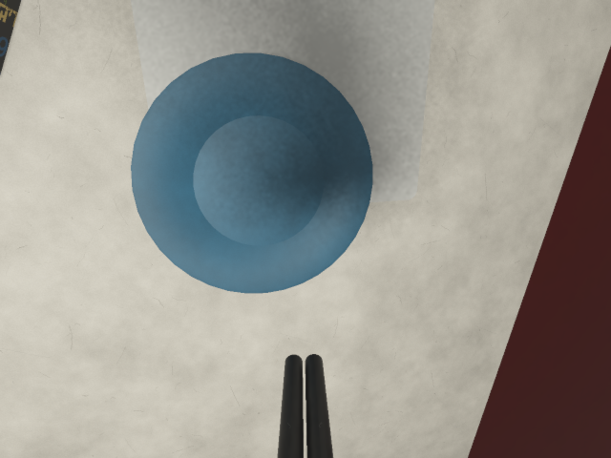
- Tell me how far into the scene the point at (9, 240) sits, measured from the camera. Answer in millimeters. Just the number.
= 240
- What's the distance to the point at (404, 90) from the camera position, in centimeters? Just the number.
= 27.7
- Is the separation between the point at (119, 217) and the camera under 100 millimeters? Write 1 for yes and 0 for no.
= 0
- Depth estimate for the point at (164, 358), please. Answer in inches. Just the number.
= 11.8
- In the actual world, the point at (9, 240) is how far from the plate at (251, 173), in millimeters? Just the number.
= 201
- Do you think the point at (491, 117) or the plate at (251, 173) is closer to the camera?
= plate at (251, 173)
